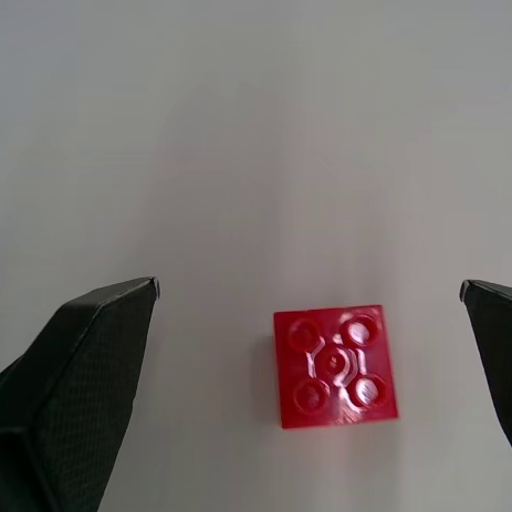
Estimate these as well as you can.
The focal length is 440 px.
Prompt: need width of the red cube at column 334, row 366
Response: 0.031 metres.

